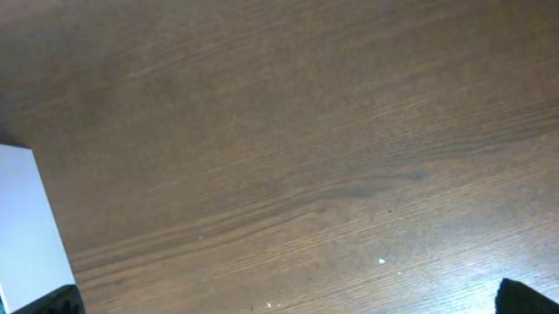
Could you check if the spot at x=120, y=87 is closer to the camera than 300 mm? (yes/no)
No

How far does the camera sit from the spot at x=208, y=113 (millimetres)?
Roughly 372 mm.

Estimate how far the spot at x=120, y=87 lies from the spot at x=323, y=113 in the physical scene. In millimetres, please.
Just about 194 mm.

